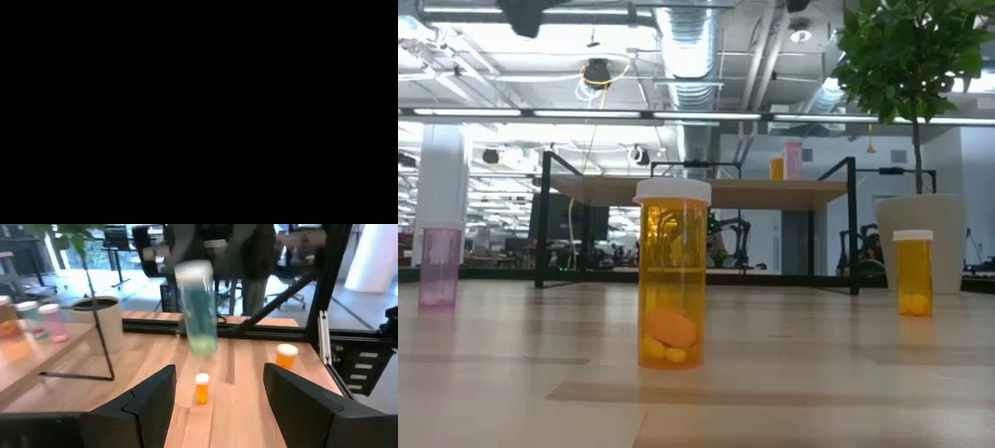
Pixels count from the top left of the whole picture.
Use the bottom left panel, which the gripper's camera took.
How much is the distance from the table near <248, 398> to the spot at pixel <193, 430>? I need it in inches. A rough figure will do.

5

Looking from the camera, how much further away is the spot at pixel <189, 393> than the spot at pixel <193, 430>? I need it in inches. A rough figure will do.

3

Compare the depth of the spot at pixel <16, 389> and the table near <248, 398>. Which is farther?

table near <248, 398>

